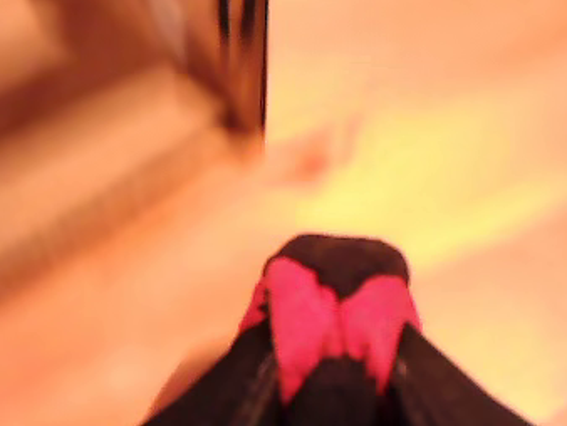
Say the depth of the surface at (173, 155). 212 mm.
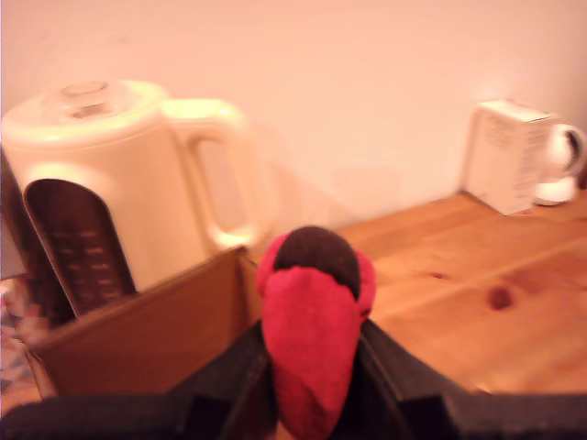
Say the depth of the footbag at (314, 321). 84 mm.
